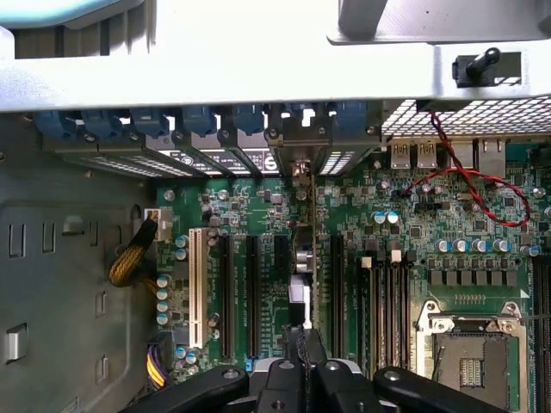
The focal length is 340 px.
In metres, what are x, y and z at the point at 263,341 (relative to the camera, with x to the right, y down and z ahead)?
(-0.008, 0.097, 0.252)

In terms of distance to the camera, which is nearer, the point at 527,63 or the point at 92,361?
the point at 527,63

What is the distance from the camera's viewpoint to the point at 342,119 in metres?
0.131

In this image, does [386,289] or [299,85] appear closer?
[299,85]

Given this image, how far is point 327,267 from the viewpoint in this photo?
9.85 inches

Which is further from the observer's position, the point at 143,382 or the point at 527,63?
the point at 143,382

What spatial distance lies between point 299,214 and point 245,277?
6.2cm

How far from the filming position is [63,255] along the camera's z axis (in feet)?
0.548

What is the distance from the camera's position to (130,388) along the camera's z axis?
230mm

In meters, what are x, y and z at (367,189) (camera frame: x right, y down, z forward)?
(0.068, -0.015, 0.250)

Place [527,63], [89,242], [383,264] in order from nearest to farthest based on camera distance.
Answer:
[527,63] → [89,242] → [383,264]

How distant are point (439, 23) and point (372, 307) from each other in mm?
226

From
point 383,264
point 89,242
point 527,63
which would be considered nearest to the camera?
point 527,63

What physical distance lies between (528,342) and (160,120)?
0.924ft

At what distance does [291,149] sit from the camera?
0.502 ft

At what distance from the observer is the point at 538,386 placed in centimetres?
23.9

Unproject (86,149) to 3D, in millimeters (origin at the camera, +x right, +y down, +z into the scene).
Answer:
(-84, -27, 150)

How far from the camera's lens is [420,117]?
0.174 meters

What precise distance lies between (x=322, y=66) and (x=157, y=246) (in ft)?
0.669

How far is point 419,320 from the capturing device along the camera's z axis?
24.4cm

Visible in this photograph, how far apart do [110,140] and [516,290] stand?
0.277 m

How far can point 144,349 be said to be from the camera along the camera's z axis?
24.8cm

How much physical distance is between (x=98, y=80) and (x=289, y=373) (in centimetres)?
10.9
